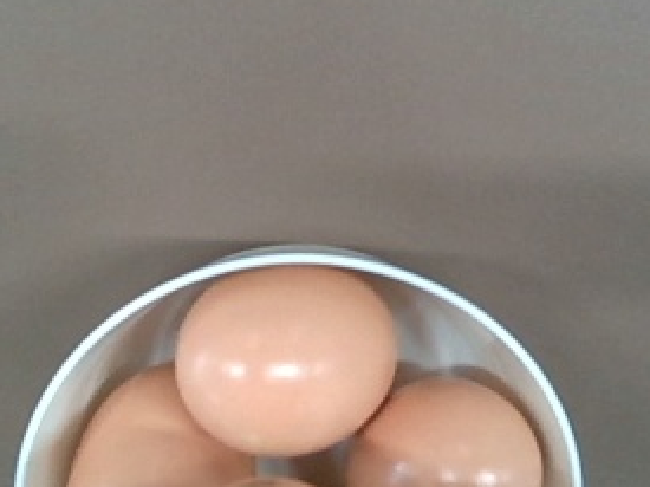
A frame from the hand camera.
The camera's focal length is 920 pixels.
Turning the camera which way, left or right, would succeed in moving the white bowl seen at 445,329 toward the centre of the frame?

right

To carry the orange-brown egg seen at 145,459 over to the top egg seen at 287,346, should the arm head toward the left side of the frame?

no

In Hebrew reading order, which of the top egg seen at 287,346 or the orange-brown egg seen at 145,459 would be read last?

the orange-brown egg

